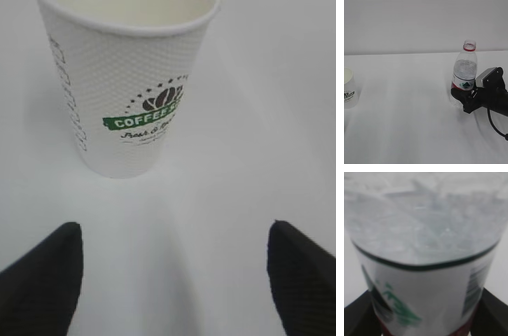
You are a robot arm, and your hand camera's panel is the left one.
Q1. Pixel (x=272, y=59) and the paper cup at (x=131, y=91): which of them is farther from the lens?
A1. pixel (x=272, y=59)

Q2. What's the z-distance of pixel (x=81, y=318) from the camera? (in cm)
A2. 17.4

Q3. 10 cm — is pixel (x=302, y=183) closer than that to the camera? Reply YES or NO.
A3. NO

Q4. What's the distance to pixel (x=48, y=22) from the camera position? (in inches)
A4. 5.8

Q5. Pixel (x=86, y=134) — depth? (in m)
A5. 0.202

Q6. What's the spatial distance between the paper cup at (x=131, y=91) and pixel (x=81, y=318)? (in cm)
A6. 11.4

